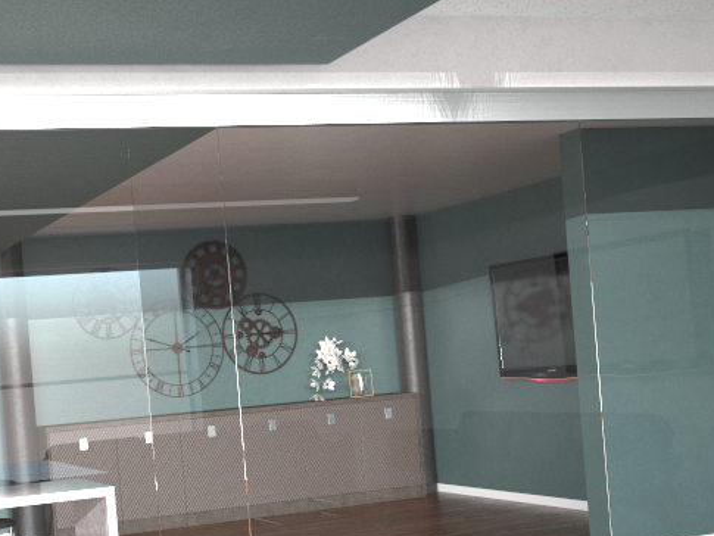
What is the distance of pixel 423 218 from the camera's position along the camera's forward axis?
4160 millimetres

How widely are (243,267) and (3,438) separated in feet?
2.86

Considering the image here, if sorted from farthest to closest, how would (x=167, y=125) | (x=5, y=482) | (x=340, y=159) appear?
(x=340, y=159), (x=167, y=125), (x=5, y=482)

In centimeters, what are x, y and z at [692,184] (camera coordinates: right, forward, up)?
(113, 463, 28)

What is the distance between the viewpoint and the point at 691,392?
4555mm

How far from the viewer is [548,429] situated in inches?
169

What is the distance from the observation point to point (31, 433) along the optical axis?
3553 mm

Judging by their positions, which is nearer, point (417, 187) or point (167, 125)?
point (167, 125)

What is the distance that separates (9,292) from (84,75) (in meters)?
0.64

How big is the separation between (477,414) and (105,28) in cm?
173

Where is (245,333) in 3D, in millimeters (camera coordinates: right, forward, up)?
(-332, 3864, -194)

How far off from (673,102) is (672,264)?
545 millimetres

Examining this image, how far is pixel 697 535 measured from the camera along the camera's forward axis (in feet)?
14.8

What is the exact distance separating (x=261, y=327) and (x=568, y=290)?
109 centimetres

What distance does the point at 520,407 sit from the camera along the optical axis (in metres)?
4.26

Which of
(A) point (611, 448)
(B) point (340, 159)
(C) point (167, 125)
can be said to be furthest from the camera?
(A) point (611, 448)

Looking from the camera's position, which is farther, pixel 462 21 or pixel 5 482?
pixel 462 21

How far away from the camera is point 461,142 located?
4.25m

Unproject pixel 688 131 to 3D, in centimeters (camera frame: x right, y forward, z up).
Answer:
(112, 464, 45)

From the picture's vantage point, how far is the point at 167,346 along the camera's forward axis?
3752 millimetres

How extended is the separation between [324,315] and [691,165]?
147cm

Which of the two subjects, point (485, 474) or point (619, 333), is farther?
point (619, 333)

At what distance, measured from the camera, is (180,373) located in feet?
12.3
